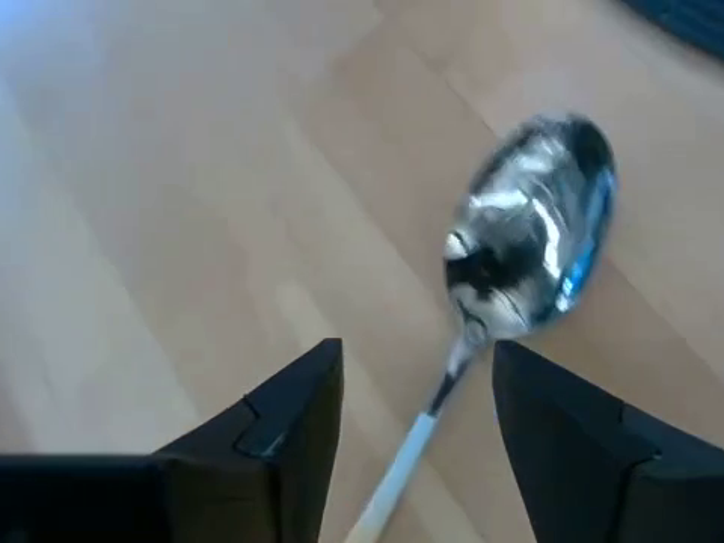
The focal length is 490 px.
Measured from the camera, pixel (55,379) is 19.5 centimetres away.
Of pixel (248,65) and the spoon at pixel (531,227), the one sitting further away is pixel (248,65).
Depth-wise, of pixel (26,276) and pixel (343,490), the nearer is pixel (343,490).
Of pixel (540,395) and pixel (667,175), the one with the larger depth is pixel (667,175).
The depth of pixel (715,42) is 13.5 centimetres.
